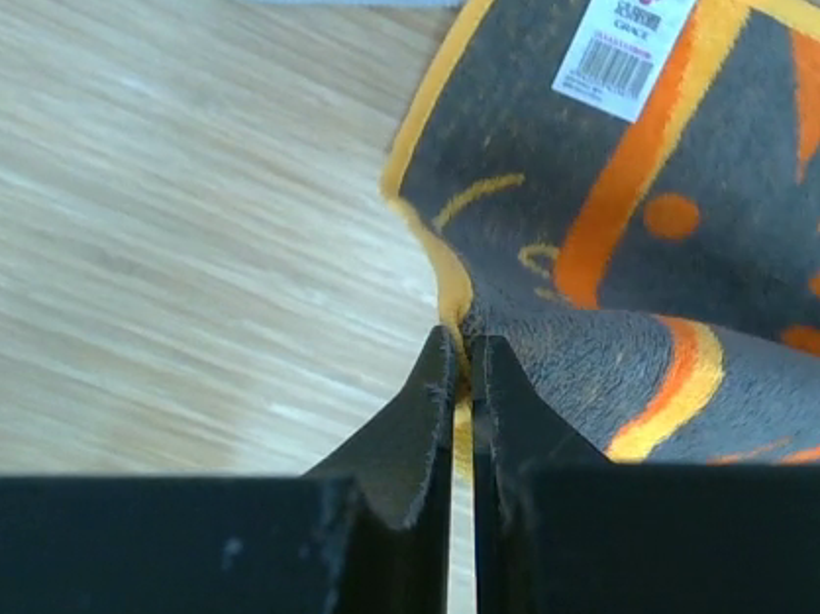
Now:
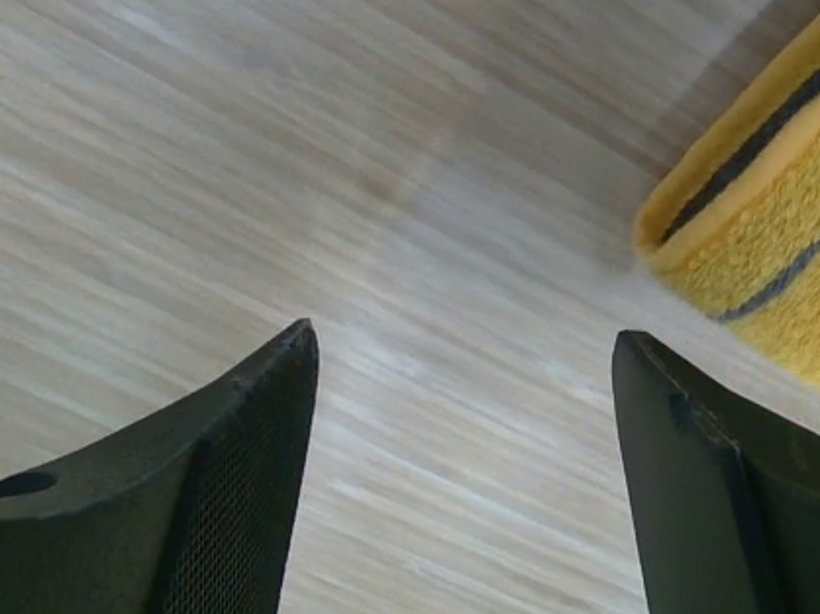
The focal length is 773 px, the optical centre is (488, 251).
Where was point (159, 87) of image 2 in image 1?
[145, 123]
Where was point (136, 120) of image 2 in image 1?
[129, 146]
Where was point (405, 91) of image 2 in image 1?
[293, 108]
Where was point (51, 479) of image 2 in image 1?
on the gripper
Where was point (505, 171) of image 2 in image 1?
[357, 150]
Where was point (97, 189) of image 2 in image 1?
[101, 196]
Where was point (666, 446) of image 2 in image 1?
on the gripper
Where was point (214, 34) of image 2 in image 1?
[179, 87]
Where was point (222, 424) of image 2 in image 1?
on the gripper
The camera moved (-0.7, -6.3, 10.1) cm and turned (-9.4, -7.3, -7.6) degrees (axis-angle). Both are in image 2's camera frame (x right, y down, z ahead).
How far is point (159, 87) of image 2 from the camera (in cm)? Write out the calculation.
In image 1: (145, 123)
Lens distortion: small
With the camera's turn undone = (145, 123) rotated by (9.4, 7.3, 7.6) degrees = (272, -41)
Parallax in y = -41 - 87 = -128 px
Pixels from centre = -41 - 251 = -292 px
Depth = (focal length · move down - pixels from centre · move ahead) / parallax = (773 · (-6.3) - (-292) · 10.1) / (-128) = (-4869.9 - (-2949.2)) / (-128) = -1920.7 / (-128) = 15.0 cm
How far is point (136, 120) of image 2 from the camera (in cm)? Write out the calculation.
In image 1: (129, 146)
Lens distortion: small
With the camera's turn undone = (129, 146) rotated by (9.4, 7.3, 7.6) degrees = (256, -19)
Parallax in y = -19 - 120 = -139 px
Pixels from centre = -19 - 251 = -270 px
Depth = (focal length · move down - pixels from centre · move ahead) / parallax = (773 · (-6.3) - (-270) · 10.1) / (-139) = (-4869.9 - (-2727)) / (-139) = -2142.9 / (-139) = 15.4 cm
